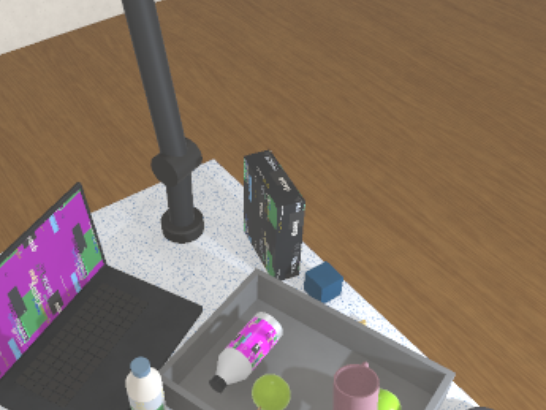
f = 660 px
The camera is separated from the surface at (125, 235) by 1.4 m.
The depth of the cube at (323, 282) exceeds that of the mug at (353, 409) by 0.3 m.
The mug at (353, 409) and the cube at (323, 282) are 0.3 m apart.
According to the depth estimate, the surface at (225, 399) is 1.1 m from the camera.
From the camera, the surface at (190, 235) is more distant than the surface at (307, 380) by 0.2 m.
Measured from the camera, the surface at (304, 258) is 1.4 m away.
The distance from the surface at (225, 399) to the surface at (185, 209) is 0.4 m.
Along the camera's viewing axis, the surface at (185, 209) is 1.4 m out.
